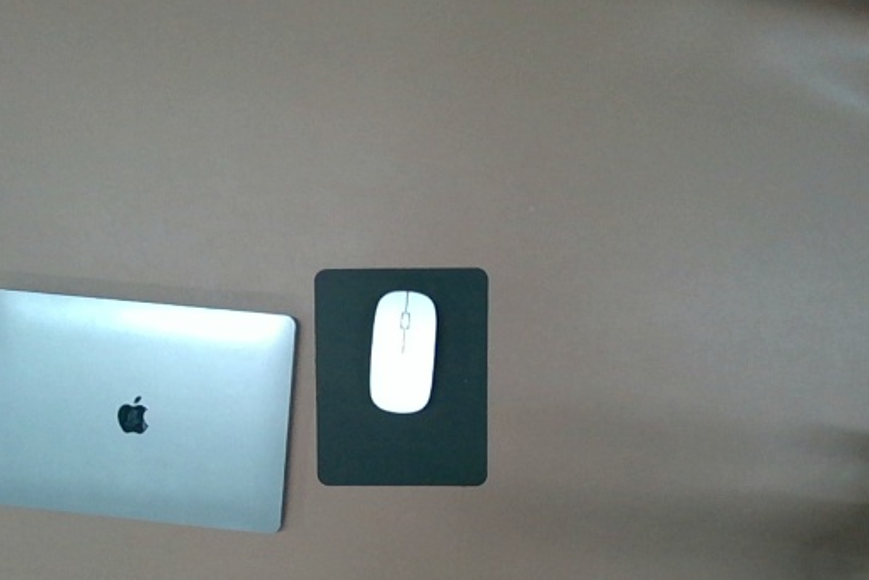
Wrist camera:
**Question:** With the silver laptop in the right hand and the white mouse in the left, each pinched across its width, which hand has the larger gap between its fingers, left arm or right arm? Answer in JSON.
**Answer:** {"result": "right arm"}

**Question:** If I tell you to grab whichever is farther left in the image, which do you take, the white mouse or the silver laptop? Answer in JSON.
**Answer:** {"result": "the silver laptop"}

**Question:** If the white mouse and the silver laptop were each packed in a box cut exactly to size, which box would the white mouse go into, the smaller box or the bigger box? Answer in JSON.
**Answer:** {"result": "the smaller box"}

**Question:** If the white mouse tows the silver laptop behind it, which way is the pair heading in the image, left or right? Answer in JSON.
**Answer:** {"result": "right"}

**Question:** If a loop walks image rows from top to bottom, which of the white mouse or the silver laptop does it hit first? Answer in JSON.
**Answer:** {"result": "the white mouse"}

